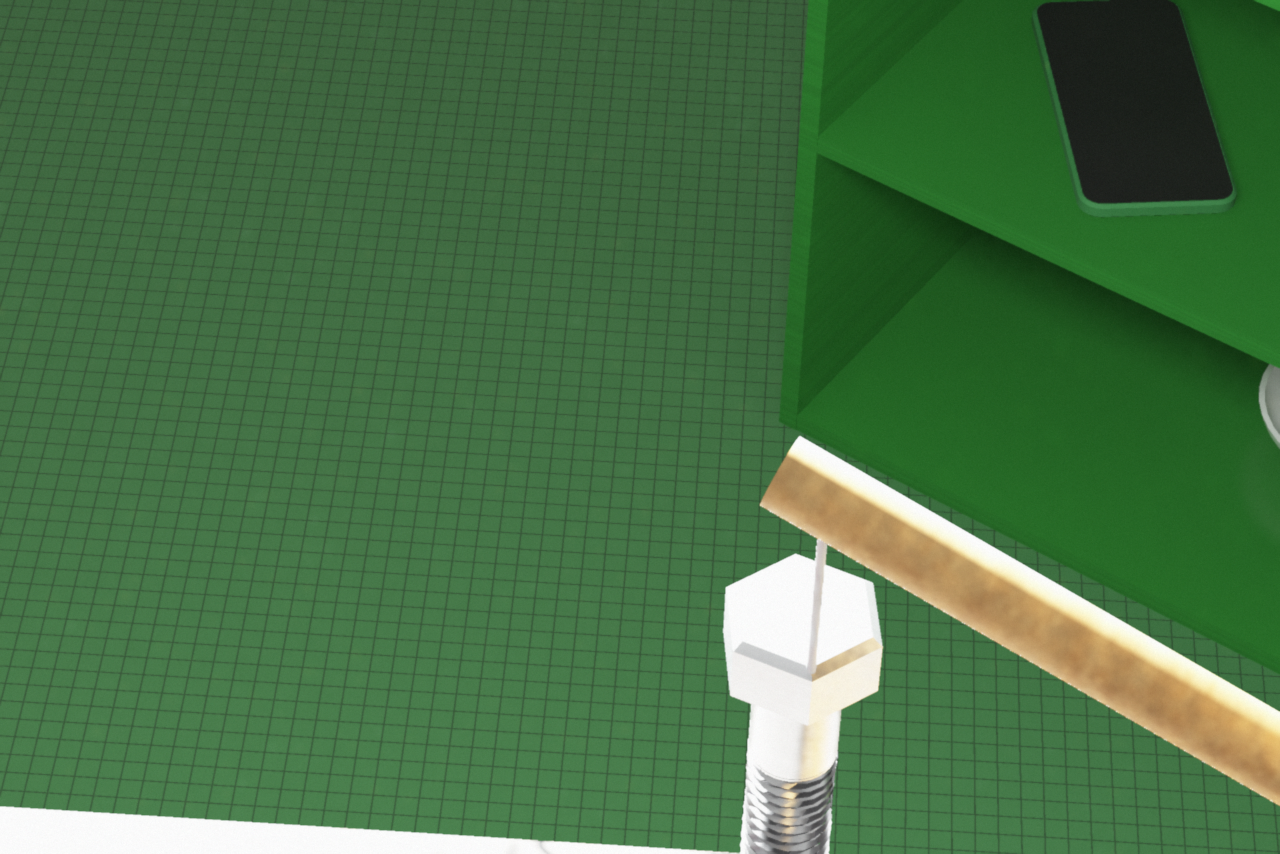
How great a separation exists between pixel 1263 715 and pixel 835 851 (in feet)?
3.499

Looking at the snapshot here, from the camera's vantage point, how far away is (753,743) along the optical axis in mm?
591

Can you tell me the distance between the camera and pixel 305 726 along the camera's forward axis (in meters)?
1.624

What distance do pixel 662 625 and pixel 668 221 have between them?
299 mm

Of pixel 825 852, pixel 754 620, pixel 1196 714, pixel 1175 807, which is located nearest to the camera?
pixel 1196 714

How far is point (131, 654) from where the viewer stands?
1.654 metres

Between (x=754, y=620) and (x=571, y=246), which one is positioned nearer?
(x=754, y=620)

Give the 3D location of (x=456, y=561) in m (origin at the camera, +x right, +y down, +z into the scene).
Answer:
(-0.091, 0.067, 1.701)

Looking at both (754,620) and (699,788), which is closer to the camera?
(754,620)

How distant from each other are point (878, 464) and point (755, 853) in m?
1.144

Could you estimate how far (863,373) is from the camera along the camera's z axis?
5.867 ft

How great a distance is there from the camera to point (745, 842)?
2.010 feet

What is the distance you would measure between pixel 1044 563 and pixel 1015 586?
1.194m

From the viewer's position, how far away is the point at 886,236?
1.761 meters

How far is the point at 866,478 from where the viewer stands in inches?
20.89

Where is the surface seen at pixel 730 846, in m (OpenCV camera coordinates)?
(0.042, 0.194, 1.578)

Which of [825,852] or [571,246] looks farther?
[571,246]

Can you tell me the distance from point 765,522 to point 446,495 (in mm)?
163

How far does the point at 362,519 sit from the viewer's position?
1.720 meters

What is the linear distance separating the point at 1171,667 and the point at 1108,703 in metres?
0.011

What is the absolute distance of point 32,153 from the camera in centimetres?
191.5

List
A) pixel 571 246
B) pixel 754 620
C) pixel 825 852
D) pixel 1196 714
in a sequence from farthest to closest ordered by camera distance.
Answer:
pixel 571 246, pixel 825 852, pixel 754 620, pixel 1196 714

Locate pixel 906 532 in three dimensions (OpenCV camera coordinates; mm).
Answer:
(41, 16, 526)
